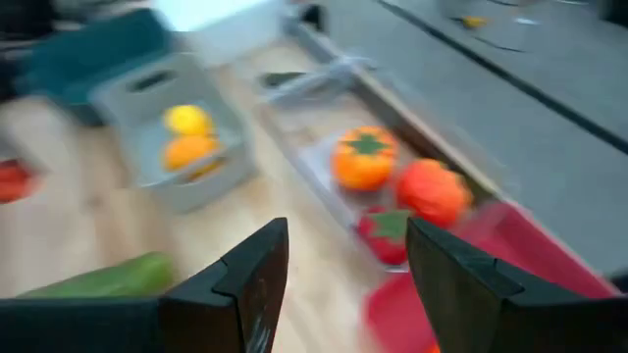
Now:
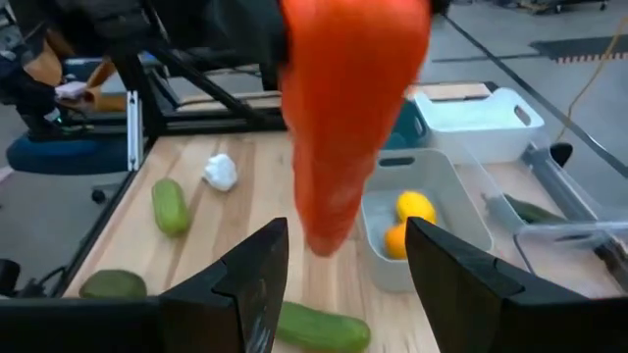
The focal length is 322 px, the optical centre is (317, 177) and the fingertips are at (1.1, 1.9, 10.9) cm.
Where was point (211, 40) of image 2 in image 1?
out of view
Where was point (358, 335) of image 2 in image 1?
[155, 269]
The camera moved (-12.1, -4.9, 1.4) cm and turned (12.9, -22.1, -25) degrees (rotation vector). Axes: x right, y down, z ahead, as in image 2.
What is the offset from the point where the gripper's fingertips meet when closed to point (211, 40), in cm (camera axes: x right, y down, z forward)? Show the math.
Match in image 1: out of view, so can't triangulate
Depth by eye ≈ 12.9 cm
Right of the camera = (x - centre x) × depth / focal length = (211 - 317) × 12.9 / 322 = -4.2 cm
Down from the camera = (y - centre y) × depth / focal length = (40 - 177) × 12.9 / 322 = -5.5 cm
From the fingertips = (right, down, depth) - fingertips = (-4.2, -5.5, 12.9) - (1.1, 1.9, 10.9) = (-5.3, -7.4, 2.0) cm
Would closing now pinch that exact spot? no
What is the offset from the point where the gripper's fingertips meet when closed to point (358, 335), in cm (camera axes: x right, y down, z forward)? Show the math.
Match in image 1: (155, 269)
Lens distortion: small
Without the rotation = (155, 269) rotated by (-12.9, 22.1, 25) degrees = (246, 285)
Parallax in x = 246 - 358 = -112 px
Pixels from centre = 246 - 317 = -71 px
Depth = (focal length × move right - pixels from centre × move ahead) / parallax = (322 × (-12.1) - (-71) × 1.4) / (-112) = (-3896.2 - (-99.4)) / (-112) = -3796.8 / (-112) = 33.9 cm
Right of the camera ≈ 4.4 cm
Down from the camera ≈ 16.9 cm
From the fingertips = (right, down, depth) - fingertips = (4.4, 16.9, 33.9) - (1.1, 1.9, 10.9) = (3.3, 15.0, 23.0) cm
Would closing now pinch that exact spot? no
